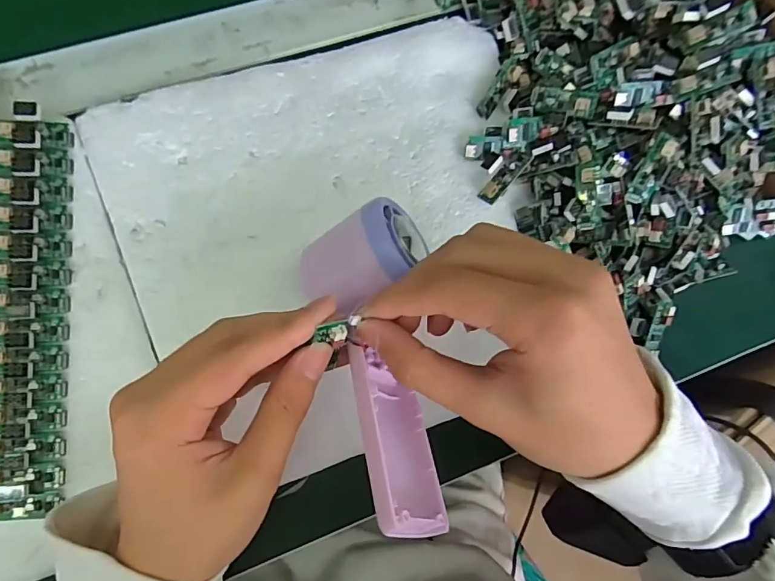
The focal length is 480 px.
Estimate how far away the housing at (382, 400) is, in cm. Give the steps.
Edges: (371, 199), (397, 537)
True span ≈ 15.8 cm
Span in pixels = √((397 - 371)² + (537 - 199)²) = 339 px
Depth = focal length · true span / span in pixels = 480 · 15.8 / 339 = 22.4 cm
